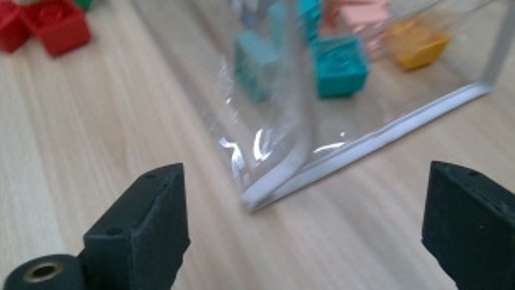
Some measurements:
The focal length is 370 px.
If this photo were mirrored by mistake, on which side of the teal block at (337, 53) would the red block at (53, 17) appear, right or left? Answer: Right
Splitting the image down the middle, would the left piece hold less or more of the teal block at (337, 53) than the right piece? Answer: Less
